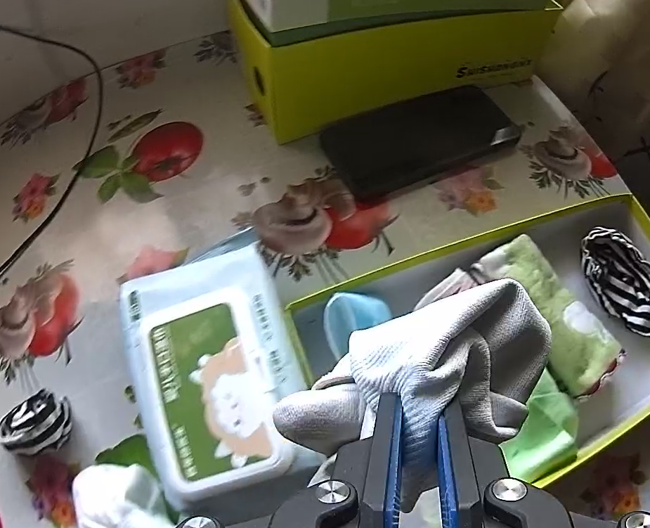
Taking depth into account, the spot at 206,350 and the spot at 470,143 are 26.0 cm apart.
Measured from the camera, the spot at 192,142 is 35.3 cm away.
From the viewpoint of this photo, the spot at 525,178 is 32.9 cm away.
The distance from the camera to the spot at 218,398 comes out to 19.3 cm.
Compared with the spot at 96,504, the spot at 470,143 is farther from the lens by 13.6 cm.
The image puts the spot at 87,484 at a depth of 20.6 cm.
The distance separating the spot at 96,504 and the spot at 525,178 is roughly 39.1 cm.
